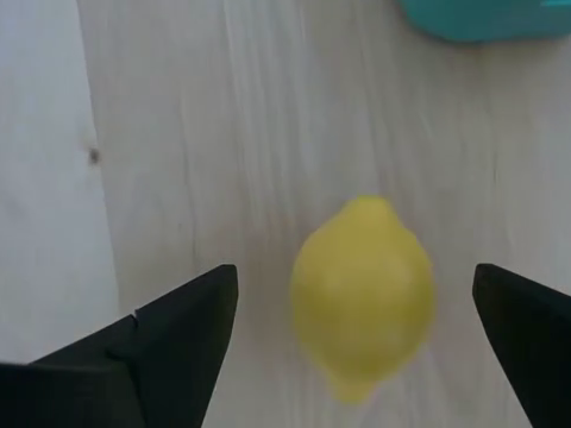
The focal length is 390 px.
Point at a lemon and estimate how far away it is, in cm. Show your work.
Position in the image: (362, 295)
Opposite edges: (311, 235), (409, 360)
Size in the image = √((409 - 311)² + (360 - 235)²) = 159 px
Physical size ≈ 4.4 cm
Depth = focal length · physical size / size in the image = 390 · 4.4 / 159 = 10.8 cm
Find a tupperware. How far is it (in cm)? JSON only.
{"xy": [512, 18], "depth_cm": 11.7}
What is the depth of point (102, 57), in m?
0.128
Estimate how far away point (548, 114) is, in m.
0.148
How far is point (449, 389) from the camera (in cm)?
14.0
